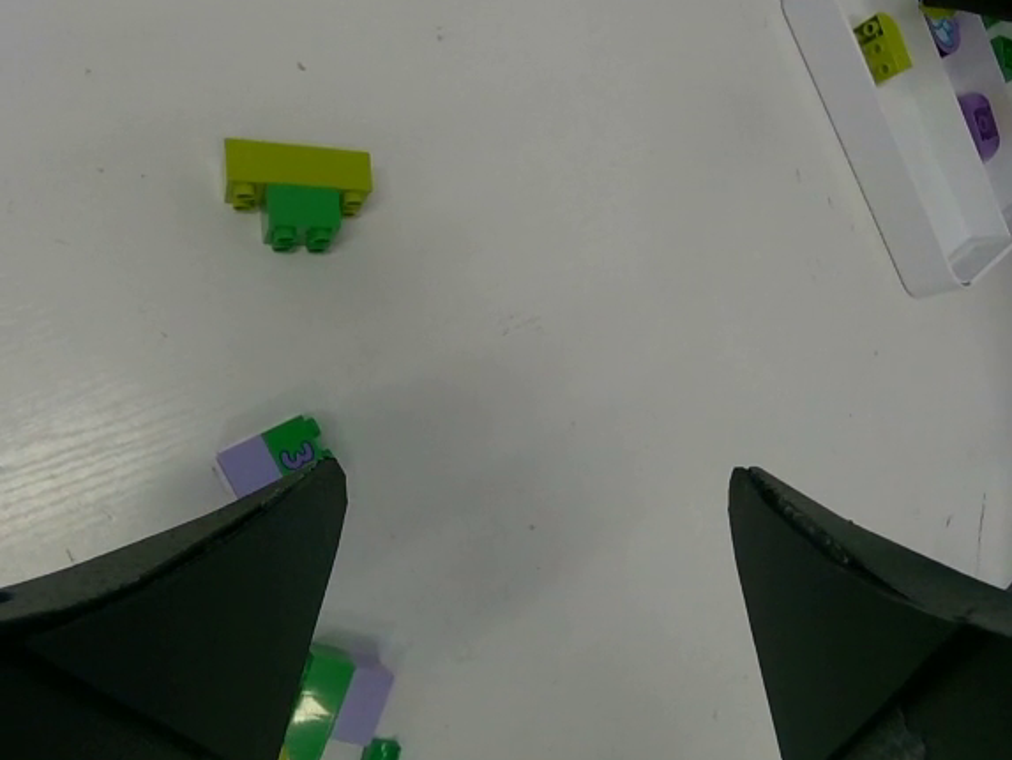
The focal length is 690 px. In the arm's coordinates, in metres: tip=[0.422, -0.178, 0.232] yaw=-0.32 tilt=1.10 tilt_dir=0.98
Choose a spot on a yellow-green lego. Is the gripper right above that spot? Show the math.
Yellow-green lego: pixel (256, 165)
Where the gripper would land: (348, 486)
Offset right in the picture ≈ -0.056 m
Offset up in the picture ≈ 0.140 m
Picture right, in the arm's axes = (cos(yaw), sin(yaw)) = (cos(-0.32), sin(-0.32)) = (0.949, -0.315)
Picture up, in the arm's axes = (-sin(yaw), cos(yaw)) = (0.315, 0.949)
Move = offset right × picture right + offset up × picture up = -0.056 × (0.949, -0.315) + 0.140 × (0.315, 0.949) = (-0.009, 0.150) m
Goal = tip + move = (0.422, -0.178) + (-0.009, 0.150) = (0.413, -0.028) m
Length of the move = √((-0.009)² + 0.150²) = 0.150 m
Lined up (within 0.02 m)? 0.150 ≥ 0.02, so no
